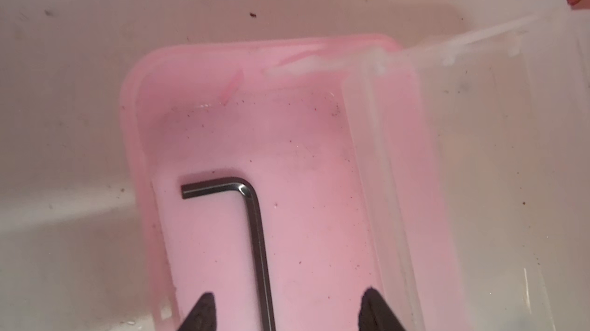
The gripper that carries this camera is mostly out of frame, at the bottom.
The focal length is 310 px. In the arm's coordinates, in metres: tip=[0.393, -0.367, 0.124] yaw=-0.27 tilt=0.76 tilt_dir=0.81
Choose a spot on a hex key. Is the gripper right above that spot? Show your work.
Hex key: pixel (256, 237)
Going straight down, the gripper lands at: (211, 254)
Gap right in the picture ~ 0.028 m
Gap up in the picture ~ 0.009 m
Picture right, in the arm's axes = (cos(yaw), sin(yaw)) = (cos(-0.27), sin(-0.27)) = (0.964, -0.267)
Picture up, in the arm's axes = (-sin(yaw), cos(yaw)) = (0.267, 0.964)
Move = gap right * picture right + gap up * picture up = 0.028 * (0.964, -0.267) + 0.009 * (0.267, 0.964) = (0.029, 0.001) m
Target = tip + move = (0.393, -0.367) + (0.029, 0.001) = (0.422, -0.366) m
Length of the move = sqrt(0.029**2 + 0.001**2) = 0.029 m
Lined up (within 0.02 m)? 0.029 >= 0.02, so no
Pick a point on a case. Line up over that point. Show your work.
Case: pixel (320, 158)
Going straight down, the gripper lands at: (211, 254)
Gap right in the picture ~ 0.076 m
Gap up in the picture ~ 0.057 m
Picture right, in the arm's axes = (cos(yaw), sin(yaw)) = (cos(-0.27), sin(-0.27)) = (0.964, -0.267)
Picture up, in the arm's axes = (-sin(yaw), cos(yaw)) = (0.267, 0.964)
Move = gap right * picture right + gap up * picture up = 0.076 * (0.964, -0.267) + 0.057 * (0.267, 0.964) = (0.088, 0.035) m
Target = tip + move = (0.393, -0.367) + (0.088, 0.035) = (0.481, -0.332) m
Length of the move = sqrt(0.088**2 + 0.035**2) = 0.095 m
Lined up to begin with (within 0.02 m)? 0.095 >= 0.02, so no
